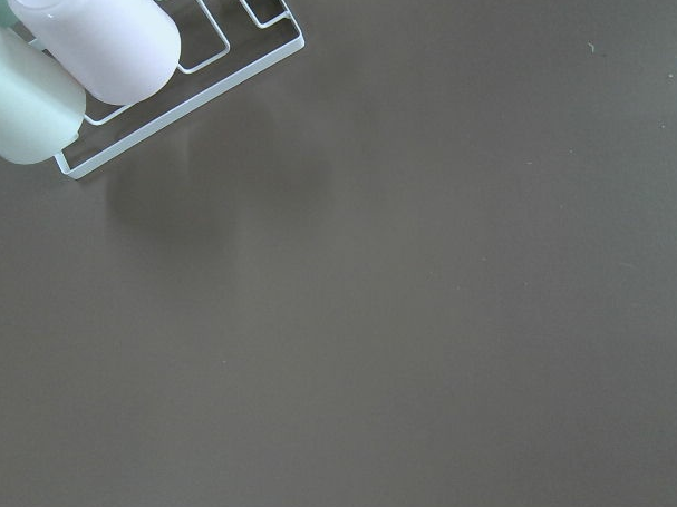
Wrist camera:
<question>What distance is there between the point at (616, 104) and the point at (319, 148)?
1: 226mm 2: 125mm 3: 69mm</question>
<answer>1</answer>
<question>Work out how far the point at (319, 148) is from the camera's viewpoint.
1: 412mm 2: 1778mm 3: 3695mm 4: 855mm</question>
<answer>1</answer>
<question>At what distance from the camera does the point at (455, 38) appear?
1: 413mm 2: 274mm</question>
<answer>1</answer>
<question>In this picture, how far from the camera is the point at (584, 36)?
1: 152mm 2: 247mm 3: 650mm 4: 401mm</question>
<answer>4</answer>
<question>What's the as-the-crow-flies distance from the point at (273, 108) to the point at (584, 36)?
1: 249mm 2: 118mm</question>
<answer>1</answer>
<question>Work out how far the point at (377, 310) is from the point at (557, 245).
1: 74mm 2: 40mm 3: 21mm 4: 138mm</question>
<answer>4</answer>
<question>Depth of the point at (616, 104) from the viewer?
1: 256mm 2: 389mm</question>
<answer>2</answer>
